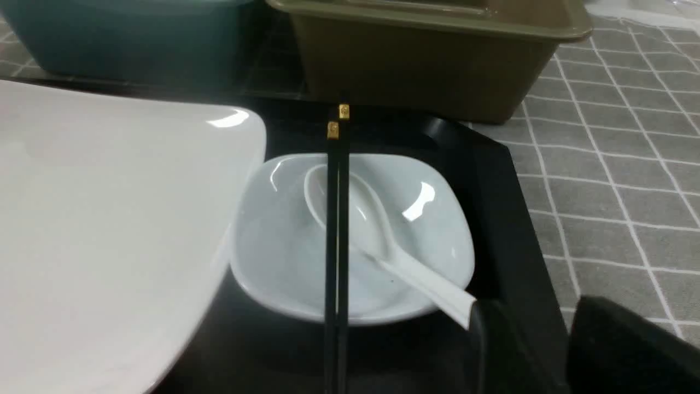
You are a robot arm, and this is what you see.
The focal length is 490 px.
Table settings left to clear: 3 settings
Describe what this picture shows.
A black tray holds white tableware and a pair of chopsticks, with two bins behind it on a grey surface with a white grid pattern.
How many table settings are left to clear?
3 settings
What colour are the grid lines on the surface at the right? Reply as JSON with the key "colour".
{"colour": "white"}
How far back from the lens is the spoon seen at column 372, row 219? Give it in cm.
29.2 cm
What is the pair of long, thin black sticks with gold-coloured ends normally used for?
Picking up food
